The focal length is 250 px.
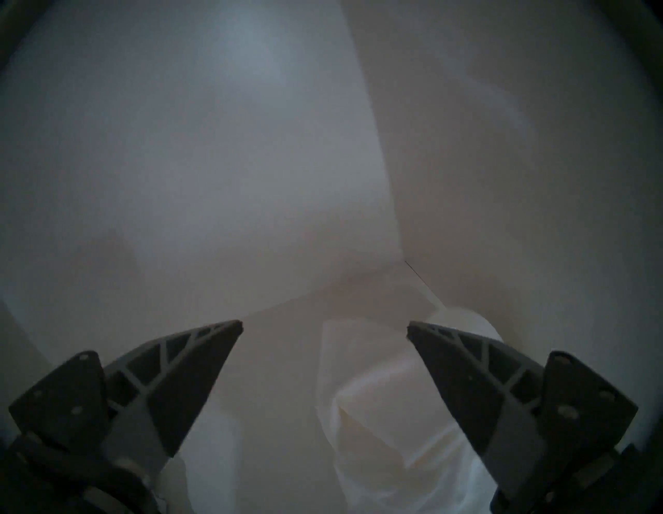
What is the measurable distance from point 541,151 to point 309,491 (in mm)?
342

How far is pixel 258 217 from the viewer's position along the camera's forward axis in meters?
0.42

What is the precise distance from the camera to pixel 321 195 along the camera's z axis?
415mm

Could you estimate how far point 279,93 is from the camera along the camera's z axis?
339 millimetres

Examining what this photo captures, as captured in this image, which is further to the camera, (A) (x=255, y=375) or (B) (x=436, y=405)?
(A) (x=255, y=375)

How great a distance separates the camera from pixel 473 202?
0.23m

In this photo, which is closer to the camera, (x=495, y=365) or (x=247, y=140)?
(x=495, y=365)

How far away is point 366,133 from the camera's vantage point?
37.9cm

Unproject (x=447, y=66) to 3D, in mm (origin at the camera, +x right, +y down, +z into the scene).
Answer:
(97, -152, 180)

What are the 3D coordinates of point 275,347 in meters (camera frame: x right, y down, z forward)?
(-0.086, 0.155, 0.407)

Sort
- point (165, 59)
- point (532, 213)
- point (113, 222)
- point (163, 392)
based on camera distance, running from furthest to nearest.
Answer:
1. point (113, 222)
2. point (165, 59)
3. point (532, 213)
4. point (163, 392)

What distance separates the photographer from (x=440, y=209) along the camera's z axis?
28.6 centimetres

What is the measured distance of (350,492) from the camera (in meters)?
0.20

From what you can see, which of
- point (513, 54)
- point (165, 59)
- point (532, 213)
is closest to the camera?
point (513, 54)

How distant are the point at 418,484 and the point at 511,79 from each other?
249 millimetres

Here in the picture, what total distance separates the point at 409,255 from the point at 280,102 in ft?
1.06

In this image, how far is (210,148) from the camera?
1.179 ft

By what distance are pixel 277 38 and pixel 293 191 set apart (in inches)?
8.61

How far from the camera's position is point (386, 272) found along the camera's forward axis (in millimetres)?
483

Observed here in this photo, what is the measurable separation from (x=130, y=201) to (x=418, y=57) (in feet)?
1.47

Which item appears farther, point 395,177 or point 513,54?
point 395,177

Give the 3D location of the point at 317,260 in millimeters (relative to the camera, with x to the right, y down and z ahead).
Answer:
(-19, 14, 468)

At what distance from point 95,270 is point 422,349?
1.877 feet
